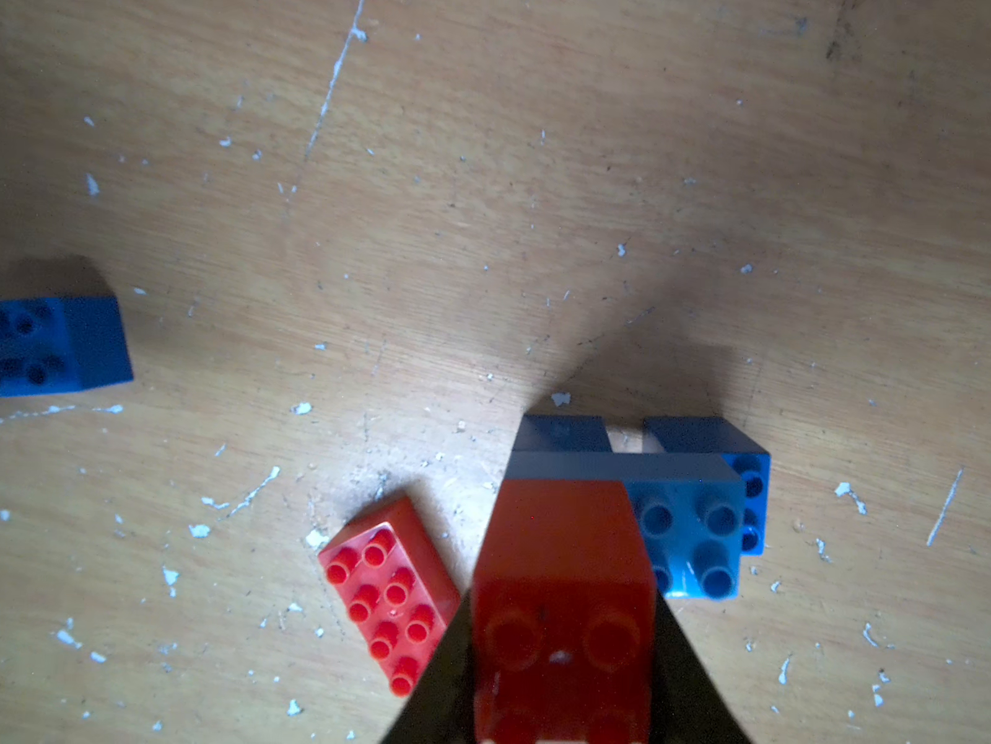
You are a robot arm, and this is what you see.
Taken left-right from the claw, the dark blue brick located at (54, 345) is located 172 mm to the left.
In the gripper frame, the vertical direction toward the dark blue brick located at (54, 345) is up.
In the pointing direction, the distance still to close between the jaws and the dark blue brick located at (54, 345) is 68 mm.
